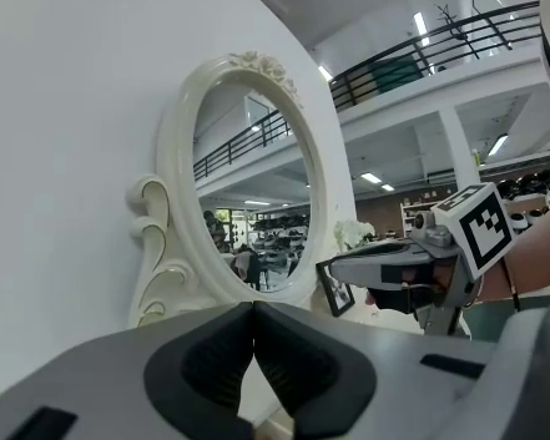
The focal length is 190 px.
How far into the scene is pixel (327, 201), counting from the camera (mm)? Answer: Approximately 648mm
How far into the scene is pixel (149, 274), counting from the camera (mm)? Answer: Approximately 237mm
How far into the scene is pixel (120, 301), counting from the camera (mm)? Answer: Approximately 232mm
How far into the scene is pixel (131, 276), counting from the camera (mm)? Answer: Approximately 249mm
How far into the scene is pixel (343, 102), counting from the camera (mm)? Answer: Approximately 2794mm
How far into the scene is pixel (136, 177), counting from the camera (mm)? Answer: Approximately 265mm
